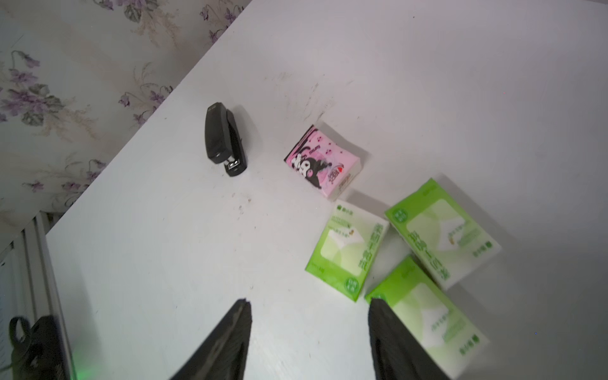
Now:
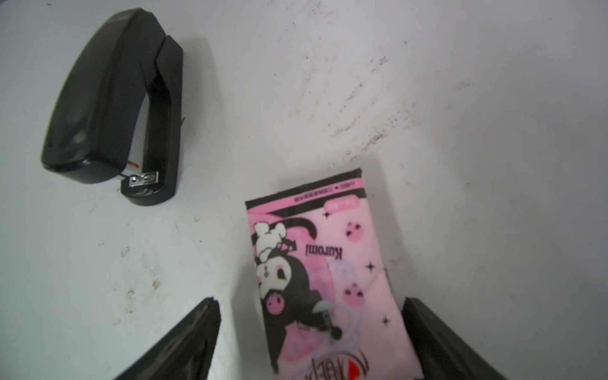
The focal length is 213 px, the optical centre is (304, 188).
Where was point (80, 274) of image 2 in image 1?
[218, 210]
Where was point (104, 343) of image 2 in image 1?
[236, 227]
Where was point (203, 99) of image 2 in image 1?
[247, 129]
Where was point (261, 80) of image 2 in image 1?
[269, 112]
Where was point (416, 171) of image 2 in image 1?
[338, 120]
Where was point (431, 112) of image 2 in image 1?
[339, 97]
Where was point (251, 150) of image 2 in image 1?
[273, 139]
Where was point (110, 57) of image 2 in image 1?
[216, 121]
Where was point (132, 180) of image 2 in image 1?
[229, 165]
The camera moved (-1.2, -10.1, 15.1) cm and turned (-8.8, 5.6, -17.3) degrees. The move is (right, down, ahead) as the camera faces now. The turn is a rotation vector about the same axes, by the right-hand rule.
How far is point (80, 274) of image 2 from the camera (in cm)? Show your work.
In image 1: (218, 210)
Lens distortion: small
Corrected for the turn = (218, 210) rotated by (8.8, -5.6, 17.3) degrees = (195, 147)
Disparity in y = 147 - 274 = -127 px
Pixels from centre = 147 - 188 = -41 px
Depth = (focal length * move down - pixels from centre * move ahead) / disparity = (213 * (-10.1) - (-41) * 15.1) / (-127) = (-2151.3 - (-619.1)) / (-127) = -1532.2 / (-127) = 12.1 cm
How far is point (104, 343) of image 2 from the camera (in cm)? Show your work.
In image 1: (236, 227)
Lens distortion: small, but non-square pixels can throw off triangulation
Estimated depth ~ 11.0 cm
